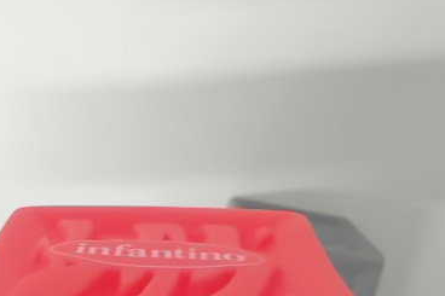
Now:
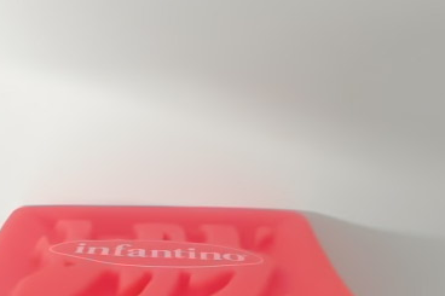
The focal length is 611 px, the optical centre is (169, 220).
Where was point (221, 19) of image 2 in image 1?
out of view
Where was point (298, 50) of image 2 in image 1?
out of view
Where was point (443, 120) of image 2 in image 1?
out of view
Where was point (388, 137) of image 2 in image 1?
out of view
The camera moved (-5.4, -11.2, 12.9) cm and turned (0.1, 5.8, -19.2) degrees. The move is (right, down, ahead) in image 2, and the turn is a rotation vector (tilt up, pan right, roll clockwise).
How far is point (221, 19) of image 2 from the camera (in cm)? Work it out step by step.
Same point in image 1: out of view, so can't triangulate
Depth ≈ 10.6 cm
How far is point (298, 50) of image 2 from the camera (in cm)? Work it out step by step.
Same point in image 1: out of view, so can't triangulate
Depth ≈ 10.7 cm
